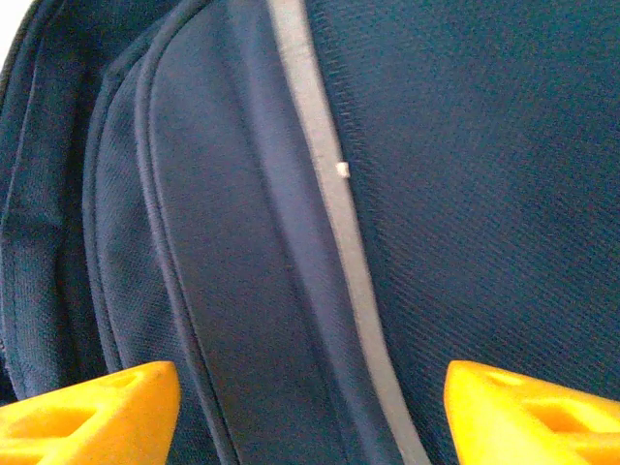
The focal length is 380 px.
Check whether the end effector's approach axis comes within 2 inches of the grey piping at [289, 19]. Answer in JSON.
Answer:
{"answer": false}
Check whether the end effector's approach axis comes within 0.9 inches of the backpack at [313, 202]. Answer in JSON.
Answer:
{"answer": false}
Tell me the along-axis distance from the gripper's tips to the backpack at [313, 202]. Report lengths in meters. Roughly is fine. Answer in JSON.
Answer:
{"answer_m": 0.03}
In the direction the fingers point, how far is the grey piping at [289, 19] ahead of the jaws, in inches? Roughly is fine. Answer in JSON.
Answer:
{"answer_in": 2}
